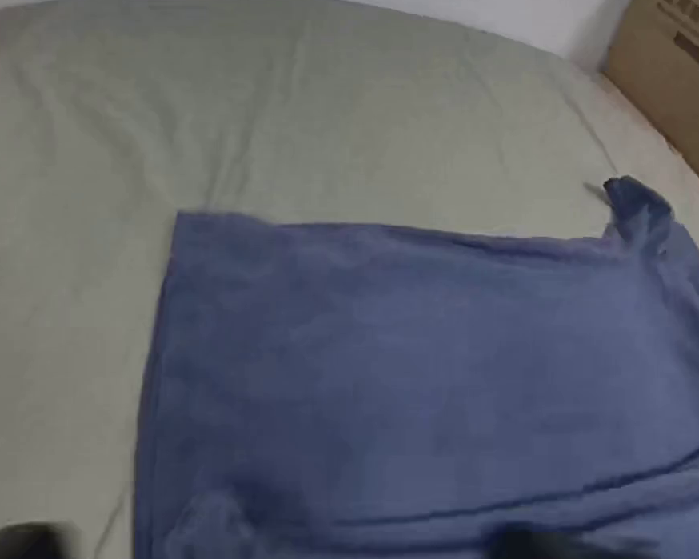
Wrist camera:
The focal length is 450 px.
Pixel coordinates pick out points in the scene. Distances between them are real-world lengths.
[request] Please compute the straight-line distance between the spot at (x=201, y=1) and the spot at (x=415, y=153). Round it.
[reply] 57 cm.
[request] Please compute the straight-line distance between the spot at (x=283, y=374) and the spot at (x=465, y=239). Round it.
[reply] 21 cm.
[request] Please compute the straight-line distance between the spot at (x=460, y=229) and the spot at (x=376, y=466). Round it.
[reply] 24 cm.
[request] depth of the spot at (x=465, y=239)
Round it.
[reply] 40 cm.
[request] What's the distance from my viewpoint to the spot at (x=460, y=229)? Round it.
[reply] 41 cm.
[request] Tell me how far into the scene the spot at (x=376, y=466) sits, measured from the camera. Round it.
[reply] 25 cm.
